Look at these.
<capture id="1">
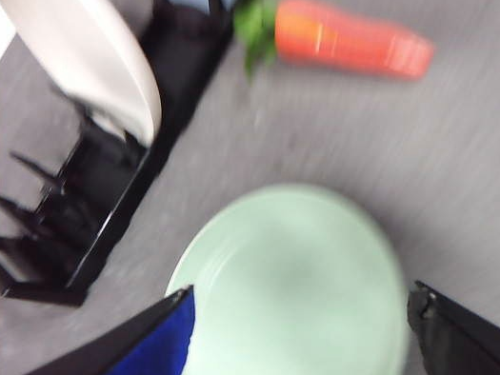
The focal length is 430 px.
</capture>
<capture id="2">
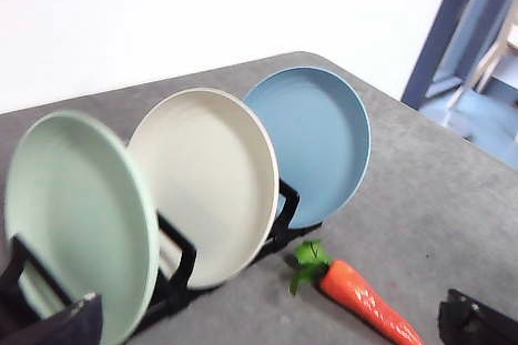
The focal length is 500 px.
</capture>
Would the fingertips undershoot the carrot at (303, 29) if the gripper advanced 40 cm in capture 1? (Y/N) N
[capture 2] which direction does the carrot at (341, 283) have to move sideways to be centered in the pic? Left
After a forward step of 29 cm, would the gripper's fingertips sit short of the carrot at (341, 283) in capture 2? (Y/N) Y
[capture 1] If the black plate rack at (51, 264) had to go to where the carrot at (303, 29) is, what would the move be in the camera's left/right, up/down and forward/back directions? 25.1 cm right, 20.7 cm up, 6.8 cm back
